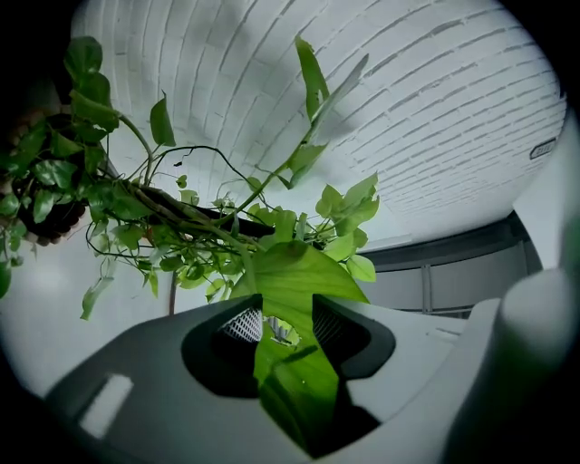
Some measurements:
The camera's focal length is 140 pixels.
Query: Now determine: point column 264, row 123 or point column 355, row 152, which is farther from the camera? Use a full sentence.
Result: Ranking point column 264, row 123 and point column 355, row 152 by depth, the farther comes out as point column 355, row 152.
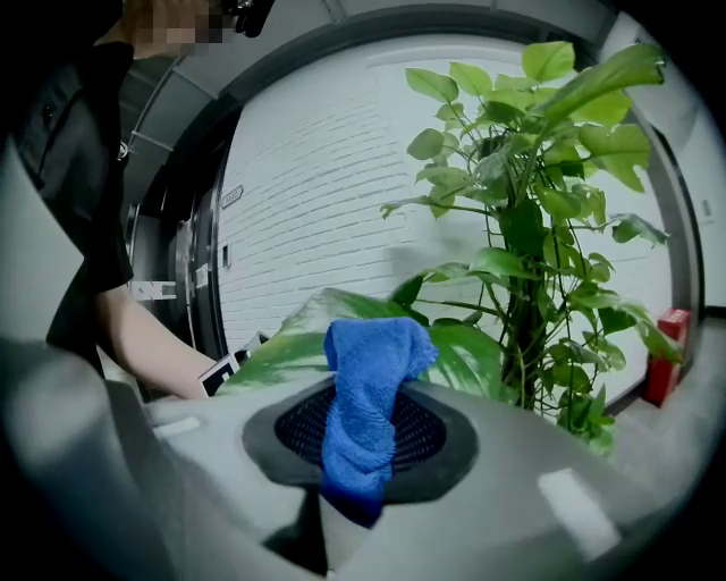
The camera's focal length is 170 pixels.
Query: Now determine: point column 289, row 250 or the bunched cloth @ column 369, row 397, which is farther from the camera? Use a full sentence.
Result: Ranking point column 289, row 250 and the bunched cloth @ column 369, row 397 by depth, the farther comes out as point column 289, row 250.
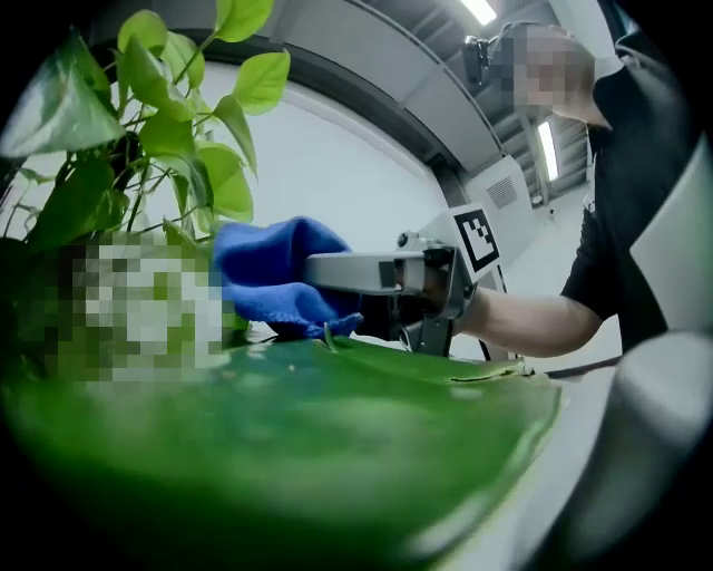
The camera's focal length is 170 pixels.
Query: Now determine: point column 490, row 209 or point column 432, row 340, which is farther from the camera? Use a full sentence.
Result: Ranking point column 490, row 209 and point column 432, row 340 by depth, the farther comes out as point column 490, row 209.
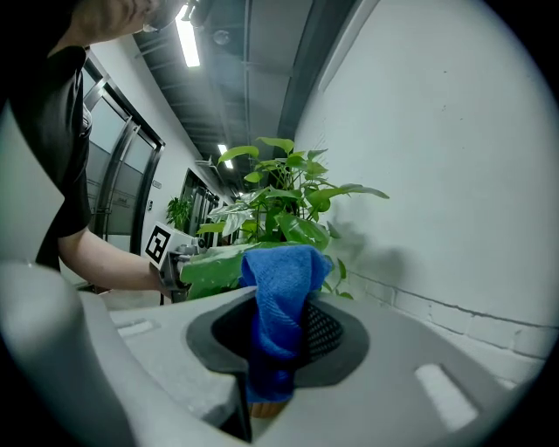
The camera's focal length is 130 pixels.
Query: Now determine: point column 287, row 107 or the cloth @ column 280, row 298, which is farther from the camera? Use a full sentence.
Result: Ranking point column 287, row 107 and the cloth @ column 280, row 298 by depth, the farther comes out as point column 287, row 107.
